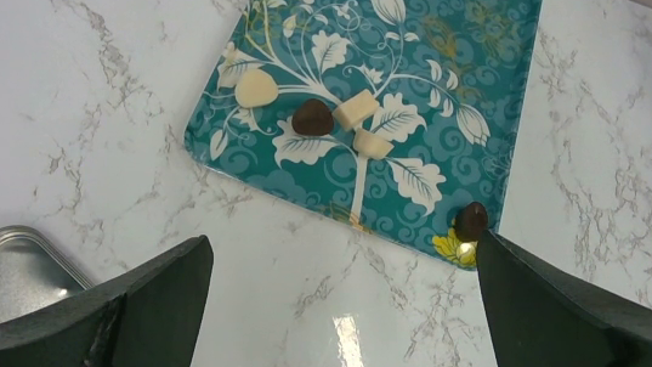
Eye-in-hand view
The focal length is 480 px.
Input: Would taping a card over the left half of the image leave the silver tin at 11,272 mostly uncovered? Answer in JSON.
Output: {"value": "no"}
Input: Moving the silver tin at 11,272 away from the photo's centre by pushing: which side is the pusher on, left or right? Answer in JSON.
Output: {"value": "right"}
